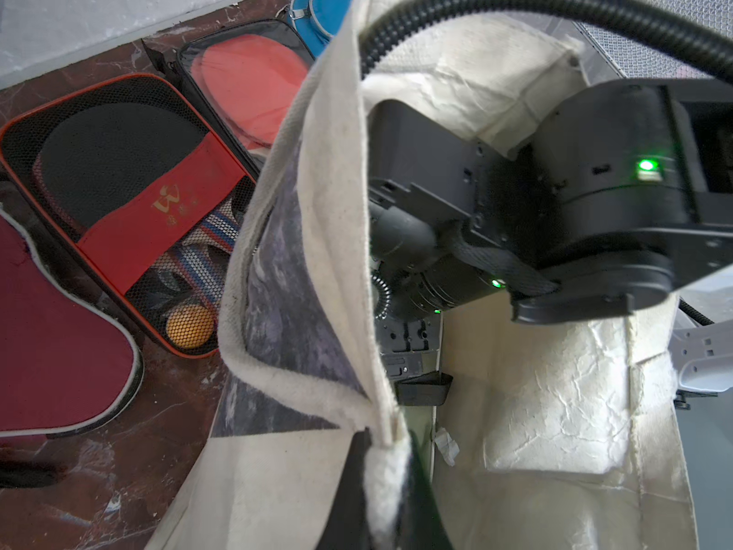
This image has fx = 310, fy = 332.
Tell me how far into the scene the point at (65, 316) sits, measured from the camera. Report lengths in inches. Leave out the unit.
10.7

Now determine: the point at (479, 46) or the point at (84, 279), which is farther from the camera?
point at (84, 279)

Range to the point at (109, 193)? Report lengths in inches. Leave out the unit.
12.3

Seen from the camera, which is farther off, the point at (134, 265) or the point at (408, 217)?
point at (134, 265)

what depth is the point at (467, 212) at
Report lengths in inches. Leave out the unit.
4.9

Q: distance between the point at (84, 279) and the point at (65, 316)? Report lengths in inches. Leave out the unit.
2.1

